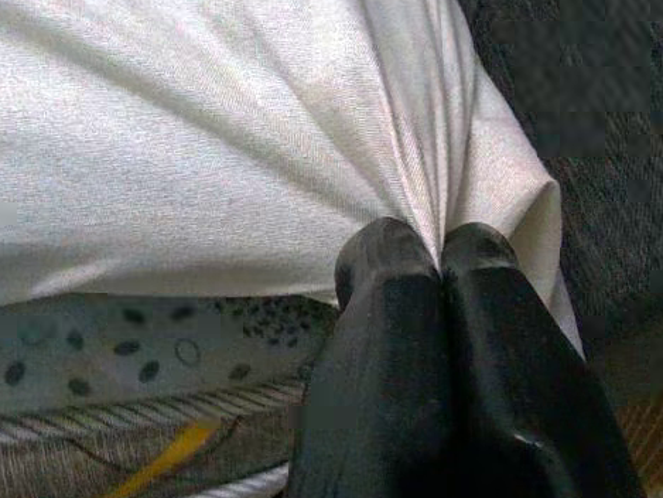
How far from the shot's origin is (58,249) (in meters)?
0.101

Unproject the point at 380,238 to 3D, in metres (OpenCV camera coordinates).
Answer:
(0.008, -0.002, 0.089)

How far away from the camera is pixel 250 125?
102 millimetres

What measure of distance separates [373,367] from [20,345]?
0.365 feet

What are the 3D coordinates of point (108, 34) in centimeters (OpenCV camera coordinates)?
(-4.0, -3.9, 10.5)

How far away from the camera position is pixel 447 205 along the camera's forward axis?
0.319ft

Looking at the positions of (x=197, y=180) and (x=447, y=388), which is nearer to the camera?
(x=447, y=388)

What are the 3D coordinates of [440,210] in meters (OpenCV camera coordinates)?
(0.019, -0.007, 0.097)

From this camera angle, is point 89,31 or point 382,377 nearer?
point 382,377

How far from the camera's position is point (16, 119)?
0.333 ft

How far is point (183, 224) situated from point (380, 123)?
0.038 metres

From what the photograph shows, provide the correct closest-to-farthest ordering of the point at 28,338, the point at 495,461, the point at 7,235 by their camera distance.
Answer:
the point at 495,461 → the point at 7,235 → the point at 28,338

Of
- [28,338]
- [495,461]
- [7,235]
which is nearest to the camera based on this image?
[495,461]

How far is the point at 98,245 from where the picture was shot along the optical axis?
10.1 cm

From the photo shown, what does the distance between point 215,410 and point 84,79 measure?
100mm

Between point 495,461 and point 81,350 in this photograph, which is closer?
point 495,461

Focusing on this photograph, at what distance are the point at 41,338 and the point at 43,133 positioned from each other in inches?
2.37

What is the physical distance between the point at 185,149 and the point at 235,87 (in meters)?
0.014

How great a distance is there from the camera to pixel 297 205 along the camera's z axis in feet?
0.338

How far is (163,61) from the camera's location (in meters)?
0.104

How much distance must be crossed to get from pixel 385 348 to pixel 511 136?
76 mm

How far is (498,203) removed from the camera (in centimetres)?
10.9

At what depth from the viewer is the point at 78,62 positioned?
0.105m
